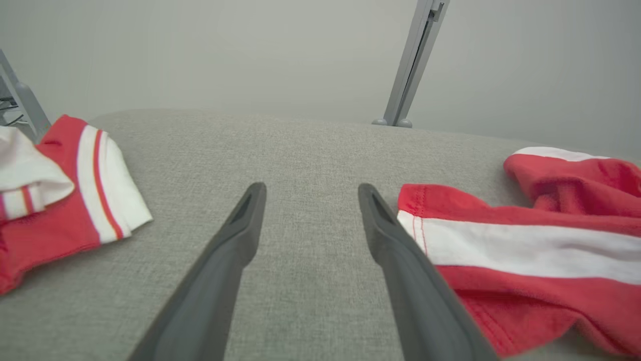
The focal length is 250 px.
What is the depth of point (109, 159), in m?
0.195
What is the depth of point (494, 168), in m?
0.266
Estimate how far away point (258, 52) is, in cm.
54.6
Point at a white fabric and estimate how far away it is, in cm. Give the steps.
Position in the image: (542, 251)
Edge pixels: (516, 274), (521, 225)
Apparent size = sqrt((521 - 516)**2 + (274 - 225)**2) = 49 px
Actual size ~ 2.8 cm
Distance = focal length * actual size / apparent size = 250 * 2.8 / 49 = 14.3 cm
